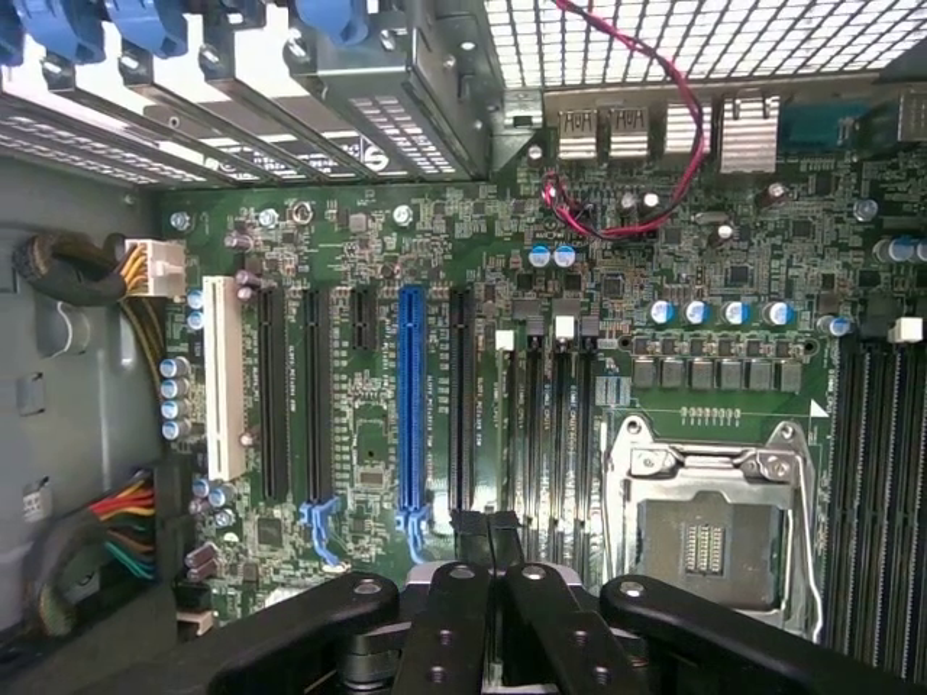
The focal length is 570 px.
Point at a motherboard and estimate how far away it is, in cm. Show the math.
Position in the image: (416, 355)
Edges: (162, 394), (845, 394)
Span in pixels = 845 - 162 = 683 px
Real span ≈ 27.4 cm
Distance from the camera = focal length · real span / span in pixels = 570 · 27.4 / 683 = 22.9 cm
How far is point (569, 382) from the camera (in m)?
0.225
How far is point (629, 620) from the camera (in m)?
0.095
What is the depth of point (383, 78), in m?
0.123
